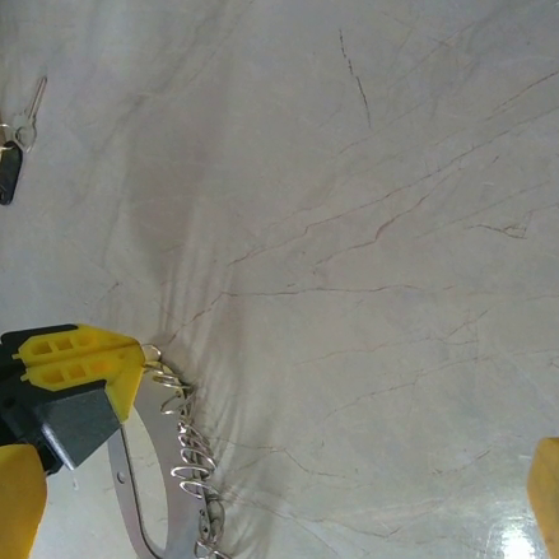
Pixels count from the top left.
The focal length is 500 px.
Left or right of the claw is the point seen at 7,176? left
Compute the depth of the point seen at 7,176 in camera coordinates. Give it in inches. 14.1
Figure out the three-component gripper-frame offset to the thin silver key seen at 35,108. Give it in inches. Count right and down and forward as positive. [-6.5, -1.2, 11.2]
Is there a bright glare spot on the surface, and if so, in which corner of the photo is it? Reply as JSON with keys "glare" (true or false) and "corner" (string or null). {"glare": true, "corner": "bottom right"}
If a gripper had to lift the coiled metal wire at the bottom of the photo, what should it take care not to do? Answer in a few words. Stretch or tangle the coils
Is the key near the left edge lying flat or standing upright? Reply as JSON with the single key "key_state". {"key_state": "lying flat"}
